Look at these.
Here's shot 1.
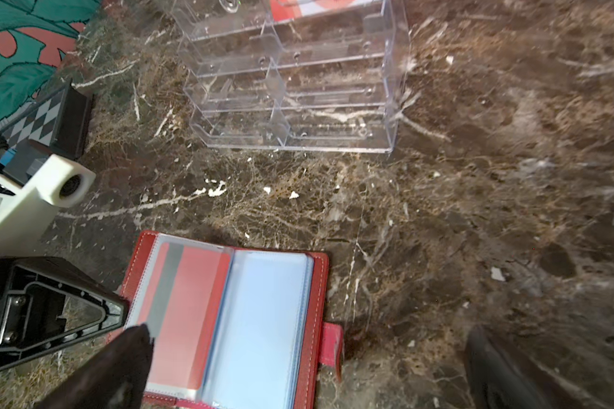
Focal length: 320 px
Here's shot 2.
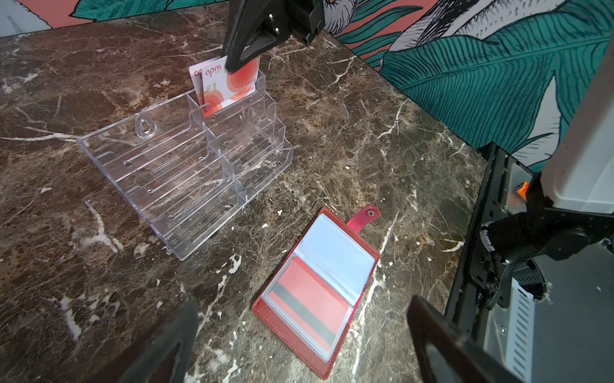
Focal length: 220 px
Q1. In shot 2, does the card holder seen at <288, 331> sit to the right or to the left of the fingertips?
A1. left

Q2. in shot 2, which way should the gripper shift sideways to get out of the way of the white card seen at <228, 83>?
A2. right

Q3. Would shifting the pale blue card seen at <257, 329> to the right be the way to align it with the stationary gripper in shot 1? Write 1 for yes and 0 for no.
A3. 1

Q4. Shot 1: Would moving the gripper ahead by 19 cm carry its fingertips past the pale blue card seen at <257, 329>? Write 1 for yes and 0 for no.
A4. 1

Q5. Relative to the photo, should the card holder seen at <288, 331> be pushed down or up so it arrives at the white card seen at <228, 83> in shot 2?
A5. up

